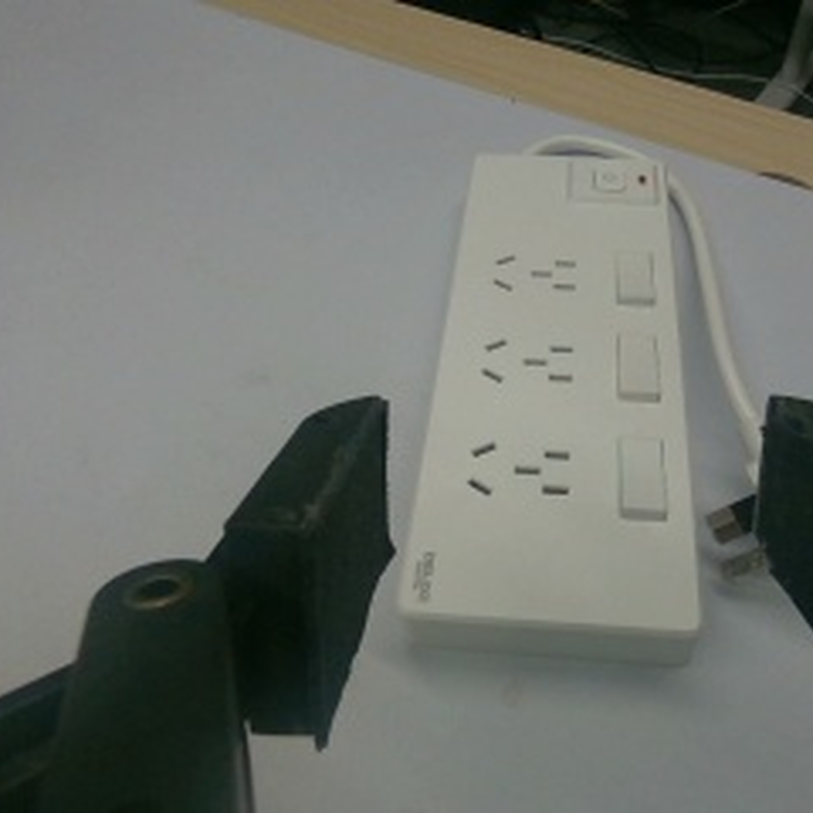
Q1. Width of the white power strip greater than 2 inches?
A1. yep

